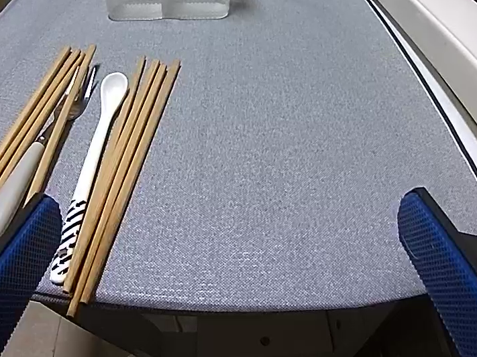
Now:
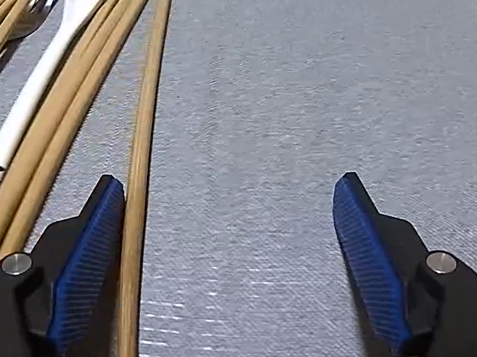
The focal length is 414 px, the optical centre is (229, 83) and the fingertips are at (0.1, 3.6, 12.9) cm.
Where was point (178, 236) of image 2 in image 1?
[185, 232]
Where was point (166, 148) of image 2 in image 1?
[176, 188]
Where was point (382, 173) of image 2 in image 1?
[298, 199]
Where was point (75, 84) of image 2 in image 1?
[120, 153]
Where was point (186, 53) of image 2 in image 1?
[183, 131]
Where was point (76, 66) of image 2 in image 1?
[117, 141]
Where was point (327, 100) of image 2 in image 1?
[268, 158]
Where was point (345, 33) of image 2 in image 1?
[284, 113]
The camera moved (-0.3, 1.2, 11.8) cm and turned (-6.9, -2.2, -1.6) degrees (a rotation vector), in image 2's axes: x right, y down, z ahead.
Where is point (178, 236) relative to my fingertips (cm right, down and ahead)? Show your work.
Match in image 1: (185, 232)
Lens distortion: too large to triangulate
Depth by eye ≈ 11.7 cm
Right of the camera ≈ -1.5 cm
Down from the camera ≈ 4.6 cm
From the fingertips = (right, down, depth) - fingertips = (-1.5, 4.6, 11.7) - (0.1, 3.6, 12.9) = (-1.6, 1.0, -1.2) cm
Between the fingers? yes
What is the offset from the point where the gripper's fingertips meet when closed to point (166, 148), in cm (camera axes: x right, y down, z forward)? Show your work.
Match in image 1: (176, 188)
Lens distortion: too large to triangulate
Depth by eye ≈ 14.3 cm
Right of the camera = (x - centre x) * depth / focal length = (166 - 229) * 14.3 / 414 = -2.2 cm
Down from the camera = (y - centre y) * depth / focal length = (148 - 83) * 14.3 / 414 = 2.2 cm
From the fingertips = (right, down, depth) - fingertips = (-2.2, 2.2, 14.3) - (0.1, 3.6, 12.9) = (-2.3, -1.4, 1.4) cm
Between the fingers? no
